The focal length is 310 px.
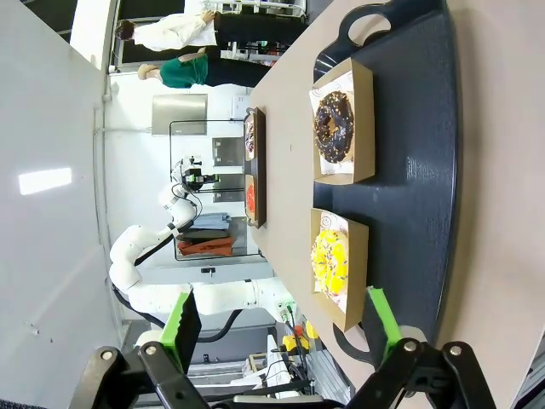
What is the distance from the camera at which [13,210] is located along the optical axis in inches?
69.22

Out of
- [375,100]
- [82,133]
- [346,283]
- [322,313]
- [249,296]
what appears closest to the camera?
[375,100]

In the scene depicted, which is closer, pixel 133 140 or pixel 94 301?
pixel 94 301

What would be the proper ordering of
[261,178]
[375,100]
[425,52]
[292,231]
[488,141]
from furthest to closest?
[261,178]
[292,231]
[375,100]
[425,52]
[488,141]

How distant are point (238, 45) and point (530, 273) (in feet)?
10.896

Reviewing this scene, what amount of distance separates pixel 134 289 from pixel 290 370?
663mm

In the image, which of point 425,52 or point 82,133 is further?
point 82,133

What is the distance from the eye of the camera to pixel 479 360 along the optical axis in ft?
0.634

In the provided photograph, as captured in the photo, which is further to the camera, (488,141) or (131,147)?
(131,147)

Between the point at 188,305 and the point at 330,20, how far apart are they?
46.9 cm

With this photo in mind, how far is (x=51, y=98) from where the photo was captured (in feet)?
7.634

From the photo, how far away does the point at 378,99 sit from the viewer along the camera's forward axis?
32.2 cm

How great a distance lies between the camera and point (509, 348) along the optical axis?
0.545 ft

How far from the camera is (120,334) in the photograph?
13.146 ft

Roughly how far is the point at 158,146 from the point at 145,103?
0.698 metres

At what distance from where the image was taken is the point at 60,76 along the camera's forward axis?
2.434m

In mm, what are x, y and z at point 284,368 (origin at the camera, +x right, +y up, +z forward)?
(34, -648, 1168)

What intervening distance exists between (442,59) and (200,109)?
4.401 meters

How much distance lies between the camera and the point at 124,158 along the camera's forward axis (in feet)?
13.278

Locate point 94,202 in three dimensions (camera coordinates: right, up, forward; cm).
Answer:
(-242.1, 12.6, 361.4)

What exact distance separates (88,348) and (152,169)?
8.417 feet

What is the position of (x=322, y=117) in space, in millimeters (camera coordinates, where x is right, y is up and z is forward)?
(60, 125, 392)

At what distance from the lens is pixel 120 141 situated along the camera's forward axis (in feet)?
13.167
